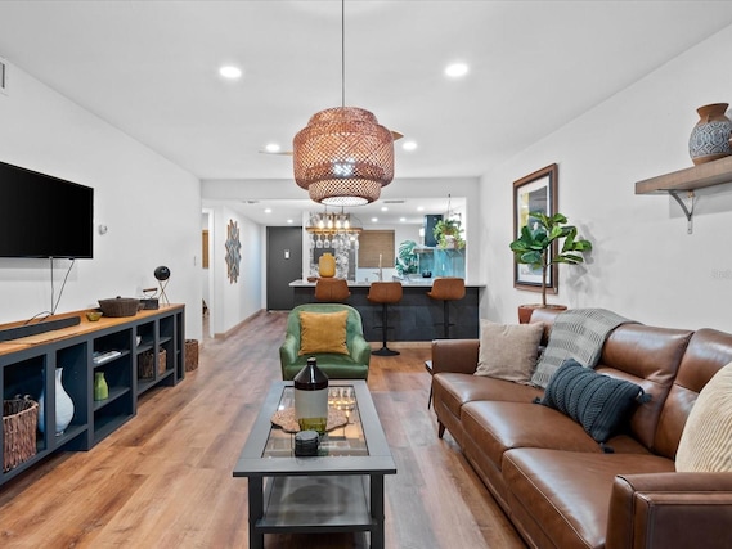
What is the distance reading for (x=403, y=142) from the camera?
182 inches

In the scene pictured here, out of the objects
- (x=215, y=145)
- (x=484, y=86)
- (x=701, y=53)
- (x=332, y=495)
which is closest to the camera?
(x=332, y=495)

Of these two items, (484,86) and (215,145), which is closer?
(484,86)

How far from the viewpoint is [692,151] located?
2.46 meters

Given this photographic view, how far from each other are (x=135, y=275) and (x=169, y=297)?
88 cm

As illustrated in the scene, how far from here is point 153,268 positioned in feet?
15.6

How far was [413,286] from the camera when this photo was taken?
620 centimetres

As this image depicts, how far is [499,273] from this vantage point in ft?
18.9

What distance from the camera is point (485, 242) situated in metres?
6.28

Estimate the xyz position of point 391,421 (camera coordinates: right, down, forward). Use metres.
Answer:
(0.19, 1.13, 3.43)

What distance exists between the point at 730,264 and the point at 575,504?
183cm

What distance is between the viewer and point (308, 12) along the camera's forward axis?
7.32ft

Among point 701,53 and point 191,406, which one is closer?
point 701,53

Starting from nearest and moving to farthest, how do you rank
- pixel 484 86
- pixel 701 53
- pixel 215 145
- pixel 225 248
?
pixel 701 53
pixel 484 86
pixel 215 145
pixel 225 248

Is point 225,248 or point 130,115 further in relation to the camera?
point 225,248

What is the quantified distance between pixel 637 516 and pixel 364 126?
178 centimetres

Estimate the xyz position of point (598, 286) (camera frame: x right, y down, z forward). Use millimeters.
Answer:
(1859, 93, 3623)

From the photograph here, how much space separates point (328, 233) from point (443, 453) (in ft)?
20.7

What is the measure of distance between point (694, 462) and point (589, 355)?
111cm

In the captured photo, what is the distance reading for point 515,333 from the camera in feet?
10.1

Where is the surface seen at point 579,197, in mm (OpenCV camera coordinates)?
(1844, -668, 3912)

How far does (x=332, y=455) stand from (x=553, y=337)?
179cm

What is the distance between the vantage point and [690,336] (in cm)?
208
